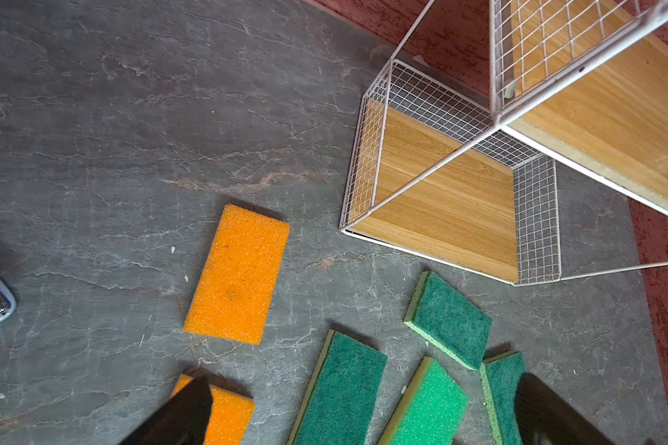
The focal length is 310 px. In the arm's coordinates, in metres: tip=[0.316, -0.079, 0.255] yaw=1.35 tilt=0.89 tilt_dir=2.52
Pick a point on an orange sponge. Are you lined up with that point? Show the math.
Orange sponge: at (239, 273)
Going straight down, the gripper lands at: (249, 352)
Error right in the picture ~ -0.019 m
Error up in the picture ~ 0.067 m
Picture right, in the arm's axes = (cos(yaw), sin(yaw)) = (cos(1.35), sin(1.35)) = (0.219, 0.976)
Picture up, in the arm's axes = (-sin(yaw), cos(yaw)) = (-0.976, 0.219)
Move = error right * picture right + error up * picture up = -0.019 * (0.219, 0.976) + 0.067 * (-0.976, 0.219) = (-0.070, -0.004) m
Target = tip + move = (0.316, -0.079) + (-0.070, -0.004) = (0.246, -0.083) m
Distance to move = sqrt((-0.070)**2 + (-0.004)**2) = 0.070 m
Lined up (within 0.02 m)? 0.070 >= 0.02, so no
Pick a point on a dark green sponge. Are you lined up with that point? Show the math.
Dark green sponge: at (501, 370)
Going straight down, the gripper lands at: (249, 352)
Error right in the picture ~ 0.317 m
Error up in the picture ~ -0.030 m
Picture right, in the arm's axes = (cos(yaw), sin(yaw)) = (cos(1.35), sin(1.35)) = (0.219, 0.976)
Picture up, in the arm's axes = (-sin(yaw), cos(yaw)) = (-0.976, 0.219)
Move = error right * picture right + error up * picture up = 0.317 * (0.219, 0.976) + (-0.030) * (-0.976, 0.219) = (0.099, 0.303) m
Target = tip + move = (0.316, -0.079) + (0.099, 0.303) = (0.415, 0.224) m
Distance to move = sqrt(0.099**2 + 0.303**2) = 0.319 m
Lined up (within 0.02 m)? 0.319 >= 0.02, so no
